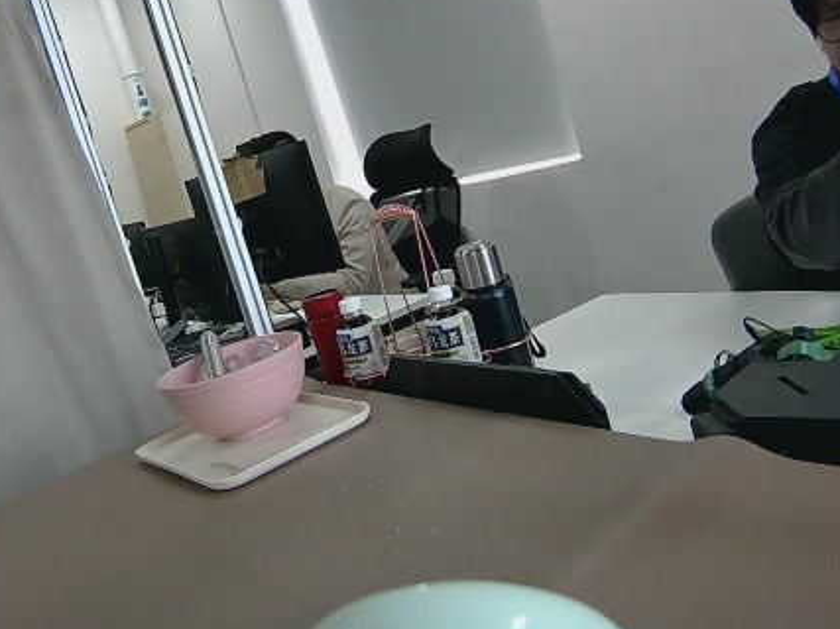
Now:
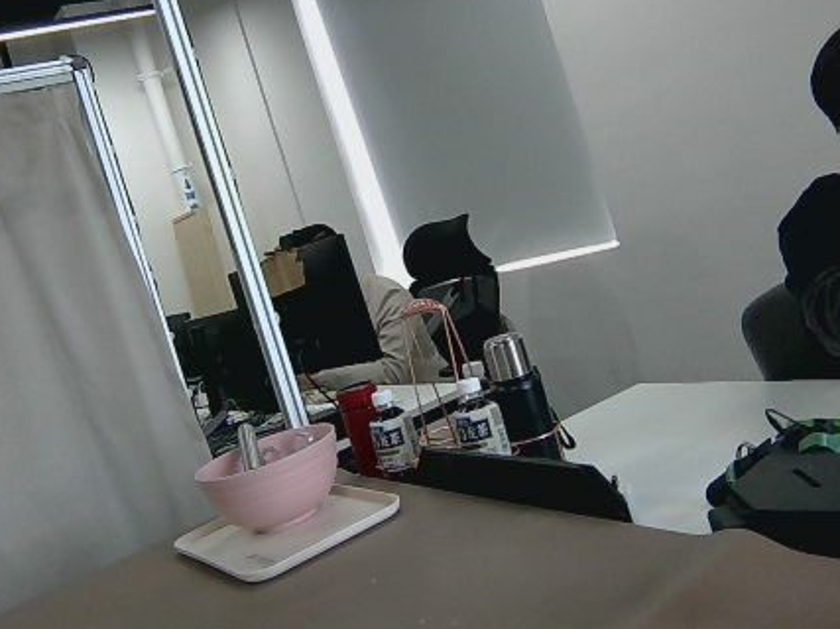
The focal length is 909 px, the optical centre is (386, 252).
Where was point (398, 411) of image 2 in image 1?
[366, 319]
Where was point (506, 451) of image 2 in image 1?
[478, 358]
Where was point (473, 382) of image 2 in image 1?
[444, 289]
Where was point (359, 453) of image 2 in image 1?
[325, 361]
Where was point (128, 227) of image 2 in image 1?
[80, 129]
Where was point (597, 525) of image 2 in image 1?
[577, 432]
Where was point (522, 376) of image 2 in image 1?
[494, 284]
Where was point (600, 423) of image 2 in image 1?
[570, 332]
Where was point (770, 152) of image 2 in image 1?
[737, 64]
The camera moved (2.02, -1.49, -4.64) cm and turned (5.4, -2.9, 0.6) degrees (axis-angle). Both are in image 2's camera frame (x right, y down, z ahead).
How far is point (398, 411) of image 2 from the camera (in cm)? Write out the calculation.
Same point in image 1: (366, 319)
Lens distortion: small
With the camera's turn undone = (366, 319) rotated by (-5.4, 2.9, -0.6) degrees = (413, 406)
Disparity in x = 413 − 398 = 15 px
Pixels from centre = 413 − 386 = 27 px
Depth = (focal length × move right − pixels from centre × move ahead) ÷ disparity = (909 × 2.02 − 27 × (-4.64)) ÷ 15 = (1836.18 − (-125.28)) ÷ 15 = 1961.46 ÷ 15 = 130.8 cm
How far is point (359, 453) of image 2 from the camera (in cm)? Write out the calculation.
Same point in image 1: (325, 361)
Lens distortion: small
With the camera's turn undone = (325, 361) rotated by (-5.4, 2.9, -0.6) degrees = (372, 449)
Disparity in x = 372 − 359 = 13 px
Pixels from centre = 372 − 386 = -14 px
Depth = (focal length × move right − pixels from centre × move ahead) ÷ disparity = (909 × 2.02 − (-14) × (-4.64)) ÷ 13 = (1836.18 − 64.96) ÷ 13 = 1771.22 ÷ 13 = 136.2 cm
